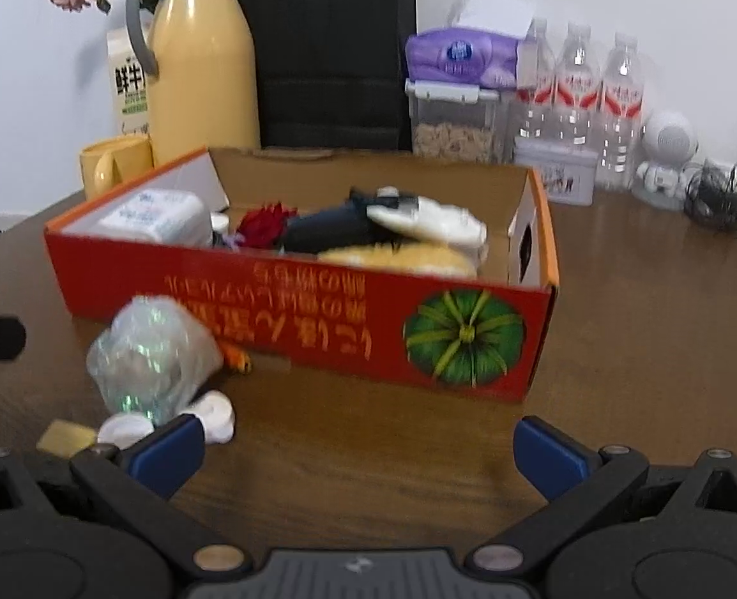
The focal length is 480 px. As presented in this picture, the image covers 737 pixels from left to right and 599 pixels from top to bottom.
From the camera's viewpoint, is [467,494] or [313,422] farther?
[313,422]

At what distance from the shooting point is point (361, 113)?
22.45 inches

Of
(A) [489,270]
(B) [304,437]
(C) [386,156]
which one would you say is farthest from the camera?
(C) [386,156]

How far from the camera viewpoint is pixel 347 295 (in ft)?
0.748

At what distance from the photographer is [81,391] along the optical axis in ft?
0.787

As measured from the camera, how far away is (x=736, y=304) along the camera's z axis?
0.328m

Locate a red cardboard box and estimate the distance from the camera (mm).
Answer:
(308, 306), 238 mm

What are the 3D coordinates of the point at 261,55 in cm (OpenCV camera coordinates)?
(-14.4, -33.2, 57.3)

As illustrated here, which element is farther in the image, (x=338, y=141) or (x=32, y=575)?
(x=338, y=141)

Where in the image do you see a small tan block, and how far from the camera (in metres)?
(63, 435), 0.194 metres

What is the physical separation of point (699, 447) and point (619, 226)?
331 mm

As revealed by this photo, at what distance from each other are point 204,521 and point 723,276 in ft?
1.571

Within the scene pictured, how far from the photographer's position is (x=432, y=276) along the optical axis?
212 millimetres

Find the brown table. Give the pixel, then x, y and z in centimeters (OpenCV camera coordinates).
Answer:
(647, 356), at (18.2, 3.7, 27.1)

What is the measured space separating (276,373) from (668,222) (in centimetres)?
50.3

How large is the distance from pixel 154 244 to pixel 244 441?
0.120m

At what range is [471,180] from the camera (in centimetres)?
40.6

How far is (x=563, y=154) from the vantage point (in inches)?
19.88

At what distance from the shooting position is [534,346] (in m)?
0.215

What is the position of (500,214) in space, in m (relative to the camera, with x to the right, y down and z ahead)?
(0.119, -0.076, 0.413)

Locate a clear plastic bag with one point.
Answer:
(155,350)
